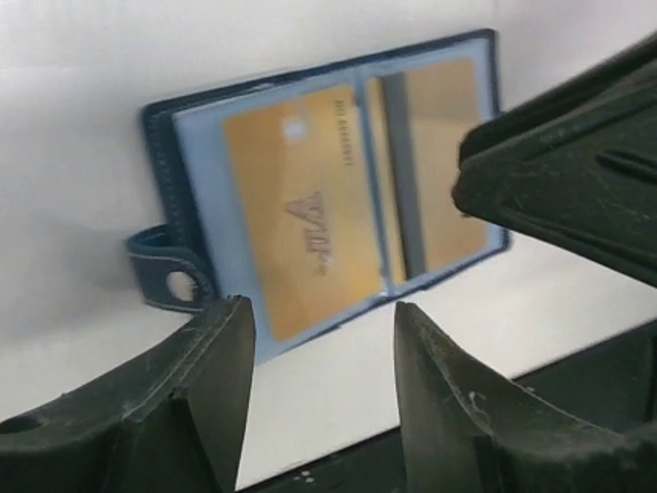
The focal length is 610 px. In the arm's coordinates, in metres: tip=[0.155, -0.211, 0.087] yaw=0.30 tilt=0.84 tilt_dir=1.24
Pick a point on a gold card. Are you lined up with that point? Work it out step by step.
Gold card: at (296, 150)
Spot straight below the gripper: (218, 248)
Error right in the picture ≈ 0.032 m
Error up in the picture ≈ 0.031 m
Picture right, in the arm's axes = (cos(yaw), sin(yaw)) = (cos(0.30), sin(0.30)) = (0.955, 0.296)
Picture up, in the arm's axes = (-sin(yaw), cos(yaw)) = (-0.296, 0.955)
Move = error right · picture right + error up · picture up = 0.032 · (0.955, 0.296) + 0.031 · (-0.296, 0.955) = (0.021, 0.039) m
Goal = tip + move = (0.155, -0.211) + (0.021, 0.039) = (0.176, -0.172) m
Distance to move = √(0.021² + 0.039²) = 0.044 m
Lined up (within 0.02 m)? 0.044 ≥ 0.02, so no
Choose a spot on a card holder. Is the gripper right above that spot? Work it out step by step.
Card holder: at (306, 181)
Spot straight below the gripper: (218, 248)
Error right in the picture ≈ 0.035 m
Error up in the picture ≈ 0.019 m
Picture right, in the arm's axes = (cos(yaw), sin(yaw)) = (cos(0.30), sin(0.30)) = (0.955, 0.296)
Picture up, in the arm's axes = (-sin(yaw), cos(yaw)) = (-0.296, 0.955)
Move = error right · picture right + error up · picture up = 0.035 · (0.955, 0.296) + 0.019 · (-0.296, 0.955) = (0.028, 0.029) m
Goal = tip + move = (0.155, -0.211) + (0.028, 0.029) = (0.183, -0.182) m
Distance to move = √(0.028² + 0.029²) = 0.040 m
Lined up (within 0.02 m)? 0.040 ≥ 0.02, so no
